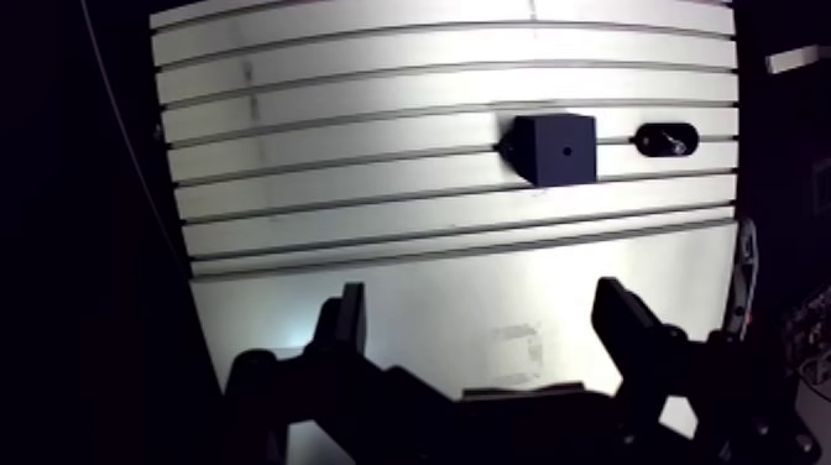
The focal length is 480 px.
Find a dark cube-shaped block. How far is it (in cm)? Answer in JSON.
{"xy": [547, 146], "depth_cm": 48.9}
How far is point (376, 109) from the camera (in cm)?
53.7
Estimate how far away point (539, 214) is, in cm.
58.4
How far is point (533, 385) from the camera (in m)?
0.649
